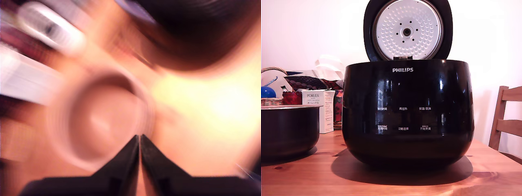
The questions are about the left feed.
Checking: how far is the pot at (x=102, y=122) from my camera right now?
40.1 centimetres.
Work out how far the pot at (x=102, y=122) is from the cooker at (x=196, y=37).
26.3 centimetres.
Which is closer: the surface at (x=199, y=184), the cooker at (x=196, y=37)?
The surface at (x=199, y=184).
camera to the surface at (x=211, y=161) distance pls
31.6 centimetres.
